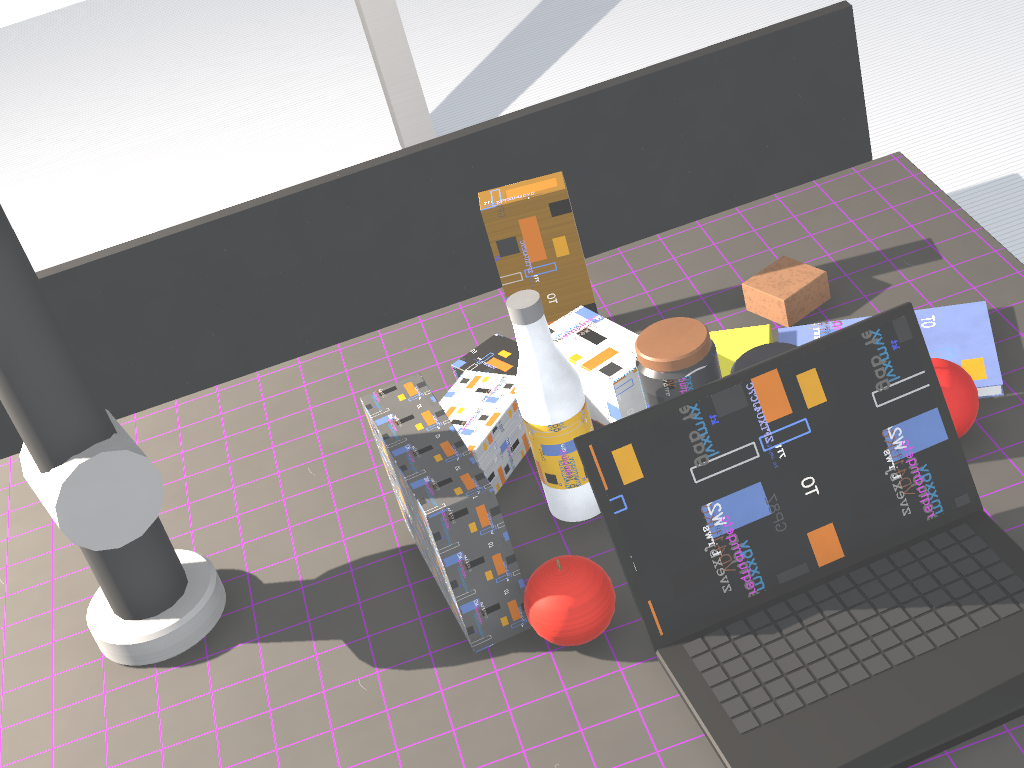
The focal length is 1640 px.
**To grasp the box at (538,243), what opening width is needed? No need to be exact. Tell me briefly.**
The true width of the box at (538,243) is 0.1 m.

**Between the bottle and the box at (538,243), which is at greater depth? Answer in a sentence.**
Between the bottle and the box at (538,243), the one lying at greater depth is the box.

